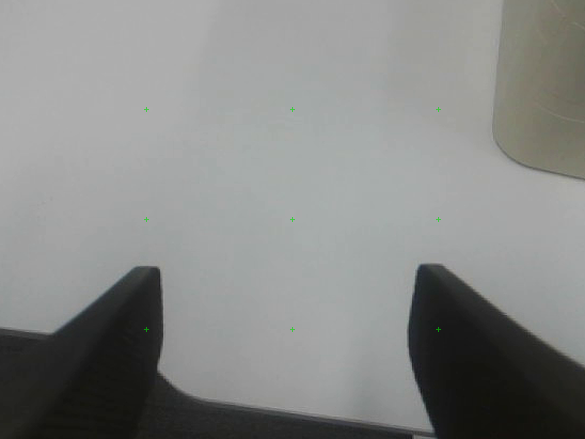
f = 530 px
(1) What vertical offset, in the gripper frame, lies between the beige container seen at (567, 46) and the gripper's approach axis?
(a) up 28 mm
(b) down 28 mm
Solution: (a)
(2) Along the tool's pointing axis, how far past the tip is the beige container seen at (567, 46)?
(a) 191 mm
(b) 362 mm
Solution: (a)
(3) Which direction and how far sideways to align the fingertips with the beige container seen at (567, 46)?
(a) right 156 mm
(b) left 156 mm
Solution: (a)
